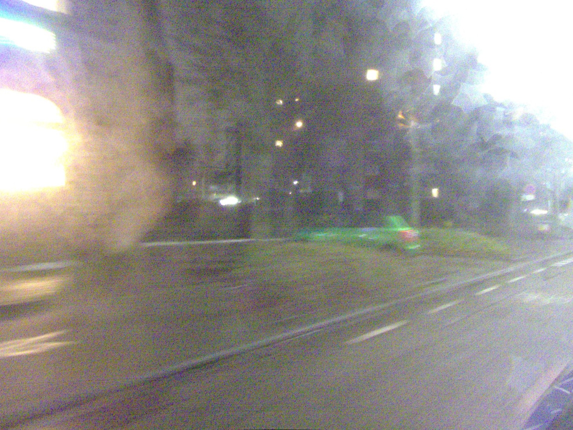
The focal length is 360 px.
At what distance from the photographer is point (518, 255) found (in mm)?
11810

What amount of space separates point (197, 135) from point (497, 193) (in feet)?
86.0

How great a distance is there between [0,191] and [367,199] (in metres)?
38.3

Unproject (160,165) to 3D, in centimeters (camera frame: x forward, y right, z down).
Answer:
(2241, -798, -305)

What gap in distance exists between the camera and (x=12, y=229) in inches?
307

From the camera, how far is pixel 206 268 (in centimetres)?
805

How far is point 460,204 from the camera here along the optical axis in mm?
36561

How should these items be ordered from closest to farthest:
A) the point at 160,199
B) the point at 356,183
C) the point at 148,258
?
the point at 148,258 → the point at 160,199 → the point at 356,183

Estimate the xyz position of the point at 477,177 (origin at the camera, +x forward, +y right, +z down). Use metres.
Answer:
(32.74, 17.49, -3.31)

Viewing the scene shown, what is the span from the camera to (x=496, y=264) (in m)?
10.4

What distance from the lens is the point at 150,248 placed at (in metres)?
10.8

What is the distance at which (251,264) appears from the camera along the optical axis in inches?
281

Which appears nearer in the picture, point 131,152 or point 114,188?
point 114,188

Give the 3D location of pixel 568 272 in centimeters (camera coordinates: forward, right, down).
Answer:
(931, 728, 142)

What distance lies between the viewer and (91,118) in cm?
881

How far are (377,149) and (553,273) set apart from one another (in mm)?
35099

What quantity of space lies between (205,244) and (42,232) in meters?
5.15

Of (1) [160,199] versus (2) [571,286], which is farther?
(1) [160,199]

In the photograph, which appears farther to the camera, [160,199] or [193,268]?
[160,199]

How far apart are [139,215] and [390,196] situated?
3176cm

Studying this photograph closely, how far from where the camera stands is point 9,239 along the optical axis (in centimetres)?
699

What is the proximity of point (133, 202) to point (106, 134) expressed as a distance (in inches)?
145

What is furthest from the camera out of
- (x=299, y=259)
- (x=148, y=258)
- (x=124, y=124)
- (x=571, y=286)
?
(x=124, y=124)
